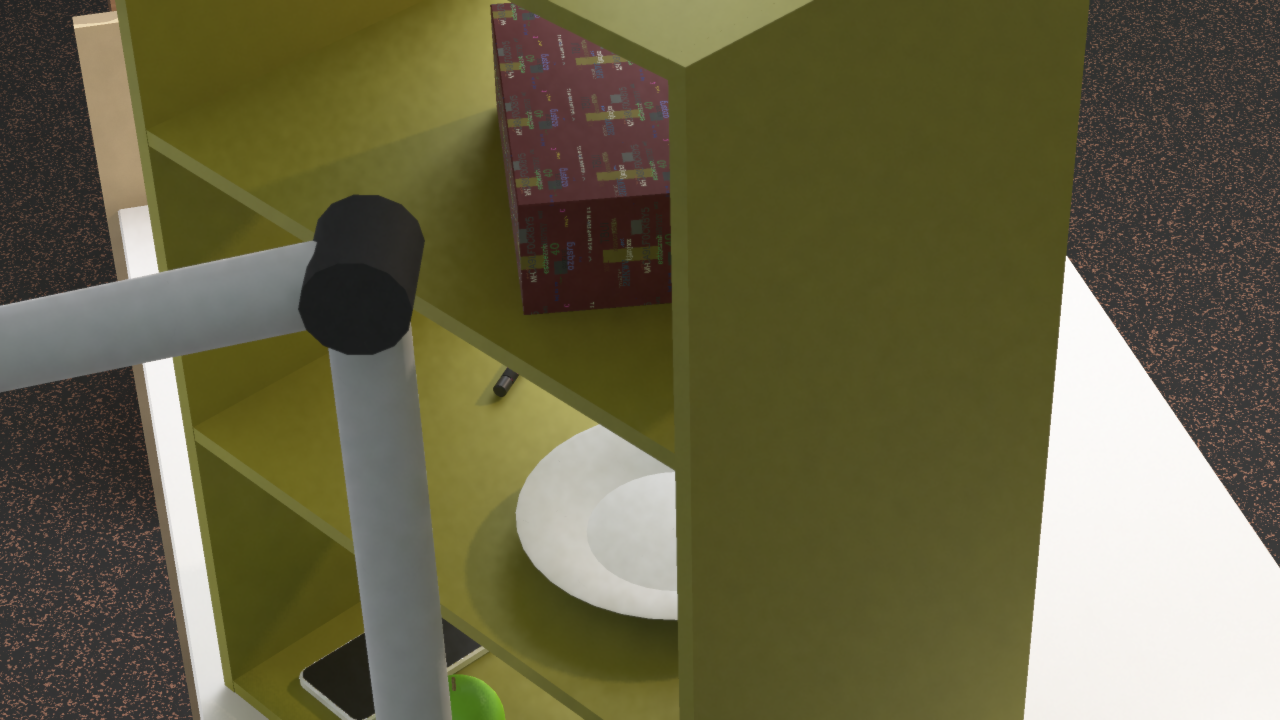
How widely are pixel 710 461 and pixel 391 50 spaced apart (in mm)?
431

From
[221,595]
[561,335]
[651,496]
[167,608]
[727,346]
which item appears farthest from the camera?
[167,608]

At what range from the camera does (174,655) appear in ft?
9.699

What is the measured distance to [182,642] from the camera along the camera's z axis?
2546 mm

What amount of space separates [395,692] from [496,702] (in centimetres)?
33.0

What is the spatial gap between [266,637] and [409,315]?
0.626 meters

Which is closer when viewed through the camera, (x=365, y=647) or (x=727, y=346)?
(x=727, y=346)

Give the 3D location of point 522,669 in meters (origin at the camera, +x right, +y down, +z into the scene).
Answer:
(-0.066, 0.173, 1.455)

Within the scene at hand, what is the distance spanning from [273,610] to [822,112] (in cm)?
70.8

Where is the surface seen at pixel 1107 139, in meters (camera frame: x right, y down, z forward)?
(0.680, -0.321, 3.794)

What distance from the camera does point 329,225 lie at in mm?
1208

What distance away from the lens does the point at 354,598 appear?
181.3cm

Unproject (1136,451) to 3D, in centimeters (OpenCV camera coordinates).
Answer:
(37.1, 6.8, 195.1)

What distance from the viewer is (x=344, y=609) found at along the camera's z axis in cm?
181.1

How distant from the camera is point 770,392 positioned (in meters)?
1.266

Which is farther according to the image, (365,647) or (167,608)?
(167,608)

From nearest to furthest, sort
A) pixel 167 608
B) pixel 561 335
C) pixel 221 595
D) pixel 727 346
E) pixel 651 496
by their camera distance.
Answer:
pixel 727 346
pixel 561 335
pixel 651 496
pixel 221 595
pixel 167 608

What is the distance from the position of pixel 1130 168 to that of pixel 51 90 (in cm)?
162.1

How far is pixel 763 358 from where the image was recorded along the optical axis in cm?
124.9

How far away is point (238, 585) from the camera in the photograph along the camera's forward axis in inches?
67.76

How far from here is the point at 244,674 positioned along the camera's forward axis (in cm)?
176.3

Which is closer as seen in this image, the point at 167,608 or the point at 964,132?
the point at 964,132

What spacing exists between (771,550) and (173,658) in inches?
68.75
